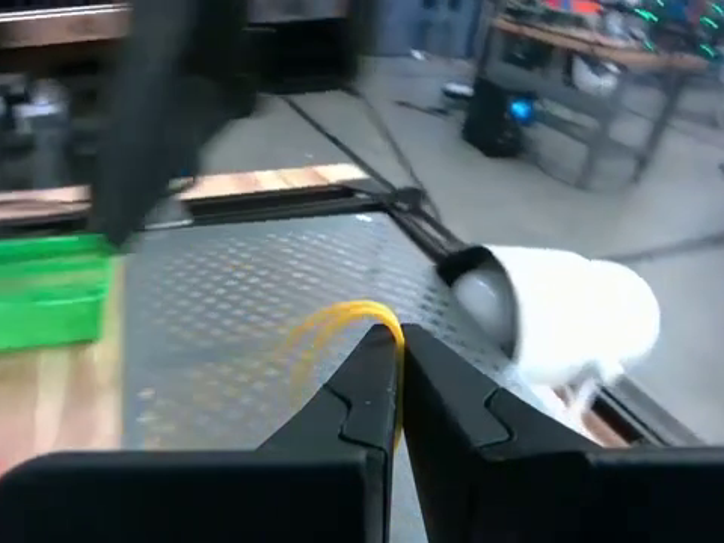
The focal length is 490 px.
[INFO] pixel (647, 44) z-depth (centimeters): 308.7
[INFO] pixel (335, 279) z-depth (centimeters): 34.9
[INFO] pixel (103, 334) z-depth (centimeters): 46.4
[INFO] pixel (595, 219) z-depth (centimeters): 288.3
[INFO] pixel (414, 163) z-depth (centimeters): 326.4
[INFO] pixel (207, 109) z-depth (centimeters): 14.5
